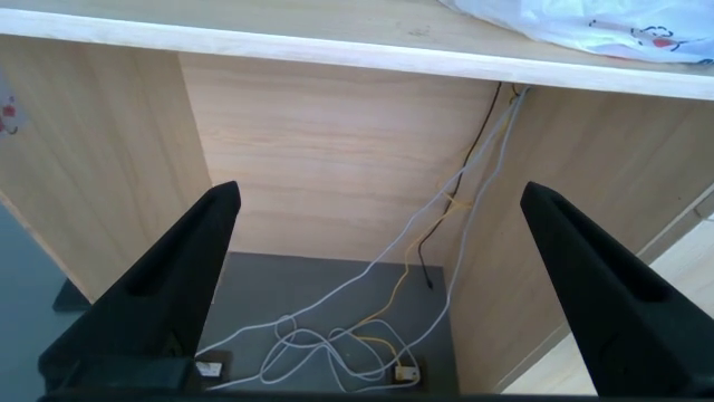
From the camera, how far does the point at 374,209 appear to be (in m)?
1.09

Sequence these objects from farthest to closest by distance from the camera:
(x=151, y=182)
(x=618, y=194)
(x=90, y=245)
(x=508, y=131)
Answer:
(x=508, y=131)
(x=151, y=182)
(x=90, y=245)
(x=618, y=194)

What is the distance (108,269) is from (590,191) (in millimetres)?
779

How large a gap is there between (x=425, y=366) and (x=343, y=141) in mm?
684

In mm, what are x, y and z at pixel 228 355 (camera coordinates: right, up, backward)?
(-362, -414, -1036)

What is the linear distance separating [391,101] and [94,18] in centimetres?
58.9

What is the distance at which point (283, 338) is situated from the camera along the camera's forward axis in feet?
3.51

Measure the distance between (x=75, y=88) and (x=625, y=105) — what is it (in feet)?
2.48

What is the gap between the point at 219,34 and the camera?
1.160ft

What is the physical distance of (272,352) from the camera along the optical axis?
3.440 feet

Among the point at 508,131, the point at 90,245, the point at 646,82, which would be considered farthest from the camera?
the point at 508,131

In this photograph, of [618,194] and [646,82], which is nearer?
[646,82]

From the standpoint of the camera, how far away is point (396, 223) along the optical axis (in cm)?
112.8

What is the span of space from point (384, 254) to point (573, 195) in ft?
2.32

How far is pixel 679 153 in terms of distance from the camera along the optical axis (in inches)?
16.09

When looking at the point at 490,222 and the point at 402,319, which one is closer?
the point at 490,222

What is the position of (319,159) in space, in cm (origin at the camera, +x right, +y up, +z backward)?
(-9.5, 13.0, -95.8)

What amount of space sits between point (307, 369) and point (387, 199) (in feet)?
1.74

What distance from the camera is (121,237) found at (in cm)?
63.0

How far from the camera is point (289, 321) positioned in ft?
3.63

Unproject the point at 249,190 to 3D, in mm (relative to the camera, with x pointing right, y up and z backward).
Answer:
(-306, 53, -1052)

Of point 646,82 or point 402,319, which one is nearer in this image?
point 646,82

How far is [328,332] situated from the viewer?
1097 mm
